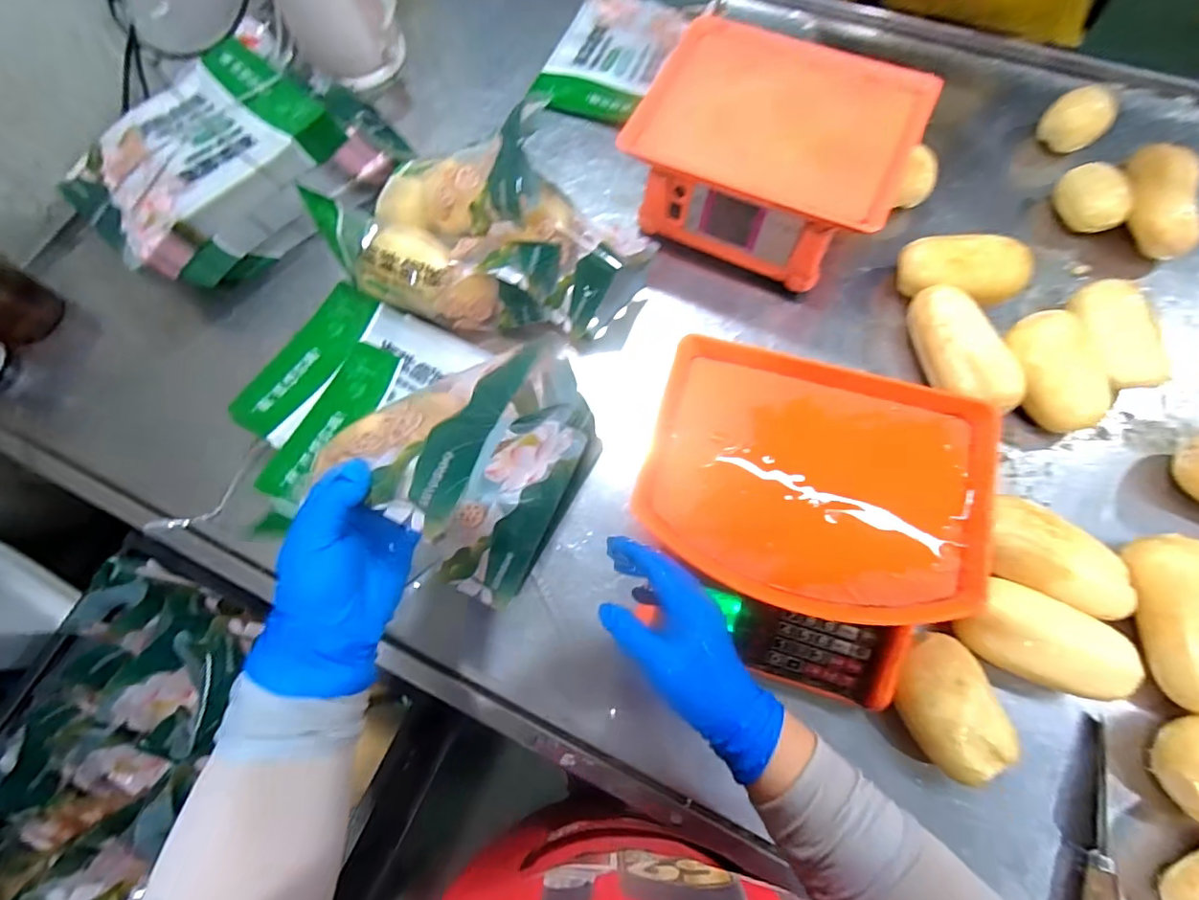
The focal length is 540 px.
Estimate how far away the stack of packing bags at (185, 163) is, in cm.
70.2
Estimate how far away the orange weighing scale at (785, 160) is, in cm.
66.9
